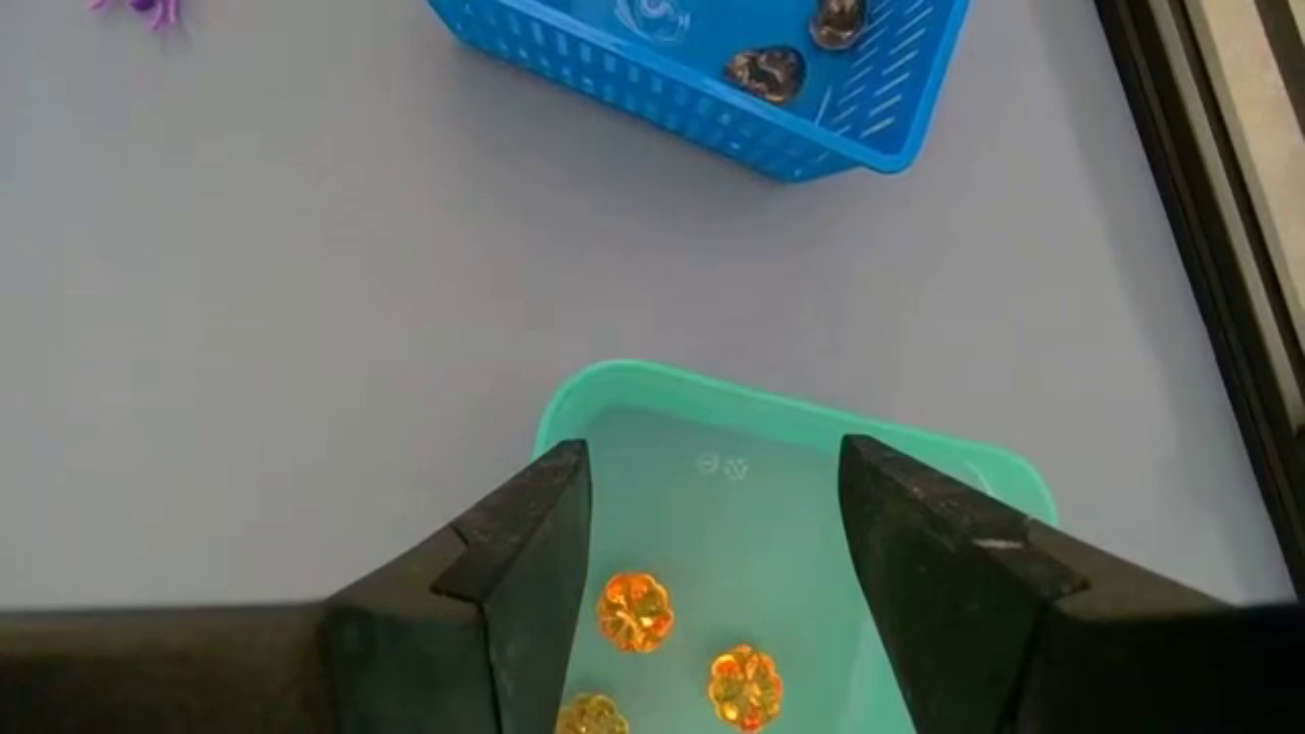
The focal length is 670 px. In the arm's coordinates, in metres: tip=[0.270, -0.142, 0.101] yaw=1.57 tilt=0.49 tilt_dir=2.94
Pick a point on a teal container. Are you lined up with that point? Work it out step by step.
Teal container: at (714, 451)
Going straight down, the gripper lands at: (648, 467)
Error right in the image ≈ 0.022 m
Error up in the image ≈ 0.005 m
Image right, in the arm's axes = (cos(yaw), sin(yaw)) = (cos(1.57), sin(1.57)) = (0.001, 1.000)
Image up, in the arm's axes = (-sin(yaw), cos(yaw)) = (-1.000, 0.001)
Move = error right × image right + error up × image up = 0.022 × (0.001, 1.000) + 0.005 × (-1.000, 0.001) = (-0.005, 0.022) m
New position = tip + move = (0.270, -0.142) + (-0.005, 0.022) = (0.265, -0.120) m
Distance to move = √((-0.005)² + 0.022²) = 0.023 m
Lined up (within 0.02 m)? 0.023 ≥ 0.02, so no
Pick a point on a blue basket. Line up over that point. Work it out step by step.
Blue basket: at (637, 51)
Going straight down, the gripper lands at: (648, 467)
Error right in the image ≈ -0.009 m
Error up in the image ≈ 0.102 m
Image right, in the arm's axes = (cos(yaw), sin(yaw)) = (cos(1.57), sin(1.57)) = (0.001, 1.000)
Image up, in the arm's axes = (-sin(yaw), cos(yaw)) = (-1.000, 0.001)
Move = error right × image right + error up × image up = -0.009 × (0.001, 1.000) + 0.102 × (-1.000, 0.001) = (-0.102, -0.009) m
New position = tip + move = (0.270, -0.142) + (-0.102, -0.009) = (0.168, -0.151) m
Distance to move = √((-0.102)² + (-0.009)²) = 0.102 m
Lined up before moving (within 0.02 m)? 0.102 ≥ 0.02, so no
